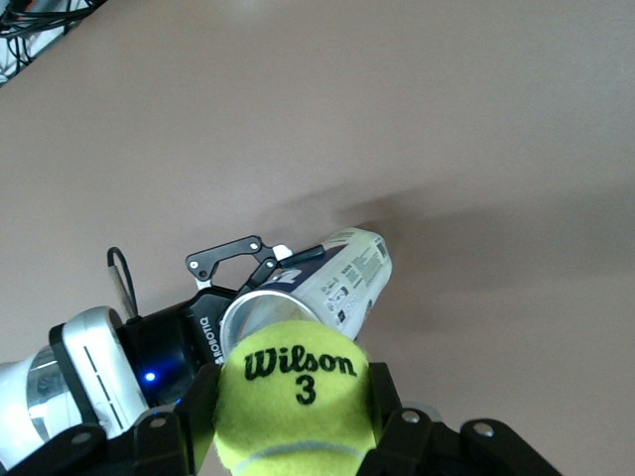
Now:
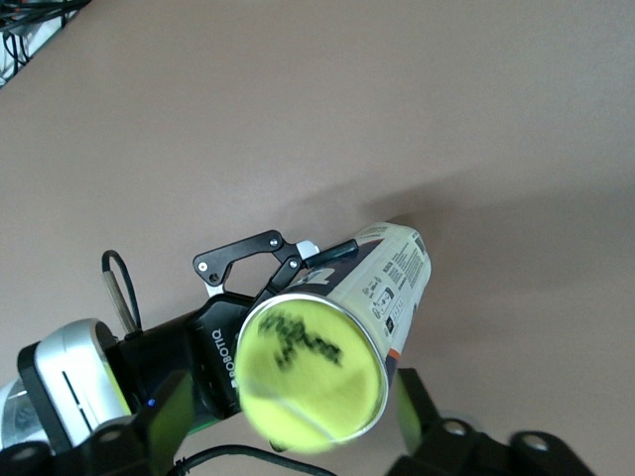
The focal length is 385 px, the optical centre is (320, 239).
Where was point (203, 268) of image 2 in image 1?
[194, 265]
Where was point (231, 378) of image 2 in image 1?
[215, 357]
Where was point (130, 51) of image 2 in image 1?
[129, 60]
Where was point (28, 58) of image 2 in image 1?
[30, 58]
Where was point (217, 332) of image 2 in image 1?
[205, 319]
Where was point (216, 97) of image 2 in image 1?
[208, 108]
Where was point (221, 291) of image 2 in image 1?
[209, 285]
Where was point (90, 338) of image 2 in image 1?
[105, 322]
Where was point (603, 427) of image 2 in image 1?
[531, 406]
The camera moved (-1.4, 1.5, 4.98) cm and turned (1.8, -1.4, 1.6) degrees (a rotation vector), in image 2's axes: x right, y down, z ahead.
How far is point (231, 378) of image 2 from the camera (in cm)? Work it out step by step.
In image 1: (215, 357)
Lens distortion: small
Without the rotation = (215, 357) rotated by (-1.8, 1.4, -1.6) degrees = (228, 372)
Disparity in y = 372 - 378 = -6 px, too small to triangulate
Depth ≈ 21.3 cm
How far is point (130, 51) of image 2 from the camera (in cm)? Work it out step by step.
In image 1: (129, 60)
Lens distortion: small
Without the rotation = (129, 60) rotated by (-1.8, 1.4, -1.6) degrees = (138, 82)
Disparity in y = 82 - 51 = 31 px
Pixels from centre = 82 - 239 = -157 px
Depth = (focal length × move down - pixels from centre × move ahead) / disparity = (385 × 1.5 - (-157) × 4.98) / 31 = (577.5 - (-781.86)) / 31 = 1359.36 / 31 = 43.9 cm
